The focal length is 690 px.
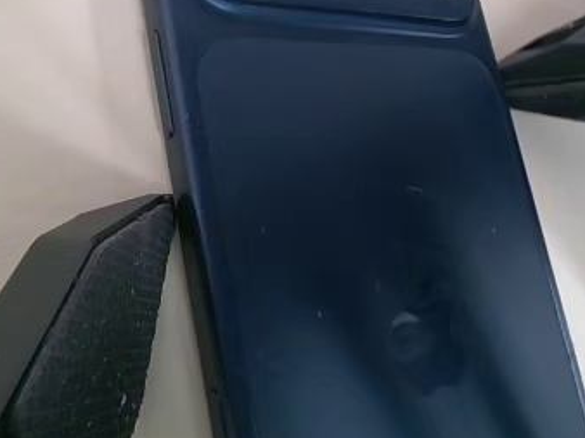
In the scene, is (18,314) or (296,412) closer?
(18,314)

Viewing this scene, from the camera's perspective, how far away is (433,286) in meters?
0.121

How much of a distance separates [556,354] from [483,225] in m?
0.032

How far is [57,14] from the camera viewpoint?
105mm

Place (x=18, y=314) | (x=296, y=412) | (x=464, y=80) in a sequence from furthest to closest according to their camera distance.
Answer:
(x=464, y=80) → (x=296, y=412) → (x=18, y=314)

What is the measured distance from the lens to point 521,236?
0.462 feet

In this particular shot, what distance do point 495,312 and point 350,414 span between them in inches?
1.62

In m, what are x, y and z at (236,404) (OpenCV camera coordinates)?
(-0.008, 0.025, 0.097)

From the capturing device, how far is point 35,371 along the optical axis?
0.208ft

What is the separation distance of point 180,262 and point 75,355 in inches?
1.39

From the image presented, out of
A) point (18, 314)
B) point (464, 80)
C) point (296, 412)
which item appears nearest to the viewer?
point (18, 314)

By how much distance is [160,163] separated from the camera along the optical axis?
4.26 inches

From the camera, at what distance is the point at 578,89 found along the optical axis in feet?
0.462

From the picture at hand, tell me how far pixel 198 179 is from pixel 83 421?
0.130 feet

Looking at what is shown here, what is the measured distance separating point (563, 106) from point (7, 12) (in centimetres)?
11.0

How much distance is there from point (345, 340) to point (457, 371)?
2.6 centimetres

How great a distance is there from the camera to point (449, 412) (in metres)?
0.116

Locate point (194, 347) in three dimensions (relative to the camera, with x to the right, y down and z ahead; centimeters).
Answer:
(-1.4, 1.9, 10.4)

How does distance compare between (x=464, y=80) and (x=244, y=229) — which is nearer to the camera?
(x=244, y=229)

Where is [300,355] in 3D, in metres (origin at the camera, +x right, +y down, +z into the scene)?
(0.001, 0.020, 0.101)

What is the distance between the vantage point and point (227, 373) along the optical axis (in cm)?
9.8

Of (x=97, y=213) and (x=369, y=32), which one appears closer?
(x=97, y=213)

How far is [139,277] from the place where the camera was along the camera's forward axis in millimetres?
87
